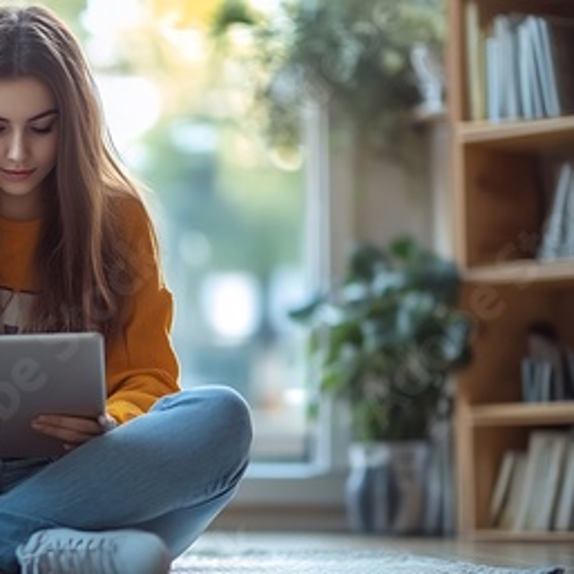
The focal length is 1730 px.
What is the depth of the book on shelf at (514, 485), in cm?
338.3
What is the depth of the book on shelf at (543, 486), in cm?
335.2
